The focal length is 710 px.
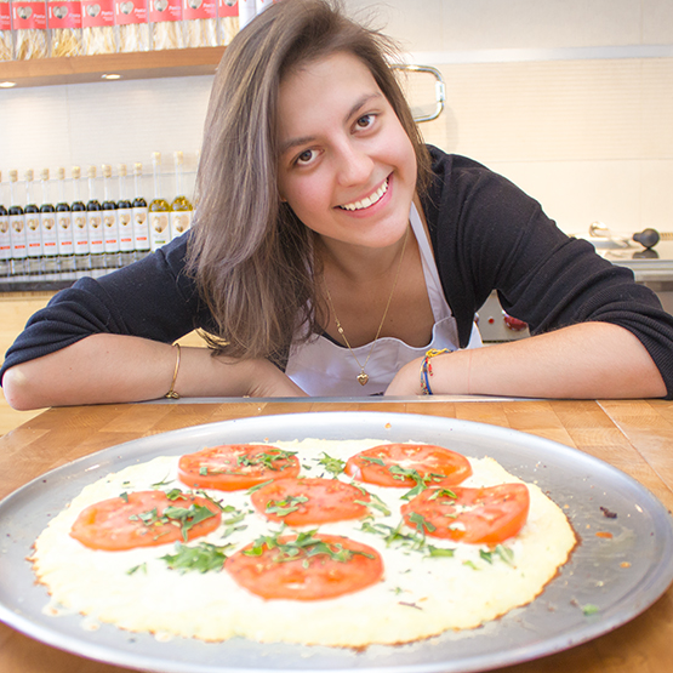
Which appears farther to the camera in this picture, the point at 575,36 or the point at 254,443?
the point at 575,36

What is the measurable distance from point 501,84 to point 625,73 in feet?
1.58

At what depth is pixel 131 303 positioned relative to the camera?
1266mm

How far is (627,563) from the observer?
0.55 meters

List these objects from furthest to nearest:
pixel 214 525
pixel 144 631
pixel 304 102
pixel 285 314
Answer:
pixel 285 314 > pixel 304 102 > pixel 214 525 > pixel 144 631

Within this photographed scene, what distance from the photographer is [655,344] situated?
3.39 feet

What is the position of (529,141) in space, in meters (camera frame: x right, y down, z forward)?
(0.78, -0.79, 2.87)

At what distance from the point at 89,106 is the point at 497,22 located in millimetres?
1708

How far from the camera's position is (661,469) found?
2.47 feet

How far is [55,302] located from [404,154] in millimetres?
651

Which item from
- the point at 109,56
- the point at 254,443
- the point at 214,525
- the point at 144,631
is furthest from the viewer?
the point at 109,56

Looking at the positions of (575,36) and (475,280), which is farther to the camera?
(575,36)

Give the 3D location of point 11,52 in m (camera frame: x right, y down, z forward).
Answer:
(-1.27, -1.11, 2.77)

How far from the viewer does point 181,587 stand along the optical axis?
54 cm

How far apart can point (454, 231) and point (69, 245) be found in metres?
1.84

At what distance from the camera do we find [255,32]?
112 cm

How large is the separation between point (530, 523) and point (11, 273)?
248 centimetres

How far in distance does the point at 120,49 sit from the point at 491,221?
6.51ft

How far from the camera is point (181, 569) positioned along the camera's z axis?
0.57 meters

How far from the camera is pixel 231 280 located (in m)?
1.26

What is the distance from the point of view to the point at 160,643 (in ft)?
1.53

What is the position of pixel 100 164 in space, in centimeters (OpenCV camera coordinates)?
(-100, -73, 299)

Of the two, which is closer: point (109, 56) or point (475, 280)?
point (475, 280)
